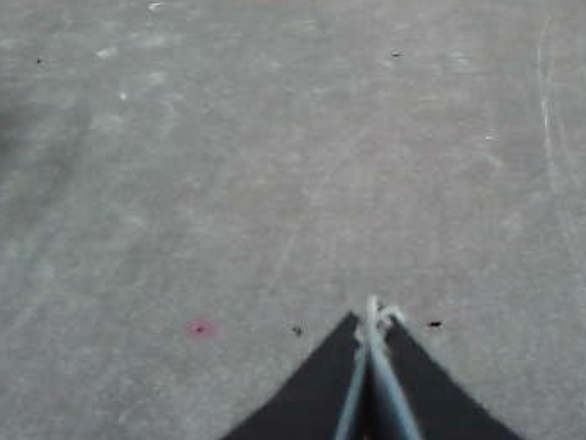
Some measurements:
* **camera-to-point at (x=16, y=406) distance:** 10.8 inches
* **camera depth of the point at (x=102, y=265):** 13.1 inches
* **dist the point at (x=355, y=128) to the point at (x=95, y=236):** 5.8 inches
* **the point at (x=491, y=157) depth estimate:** 15.1 inches
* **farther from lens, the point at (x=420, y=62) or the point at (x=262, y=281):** the point at (x=420, y=62)
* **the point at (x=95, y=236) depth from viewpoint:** 13.7 inches
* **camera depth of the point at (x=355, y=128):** 16.3 inches
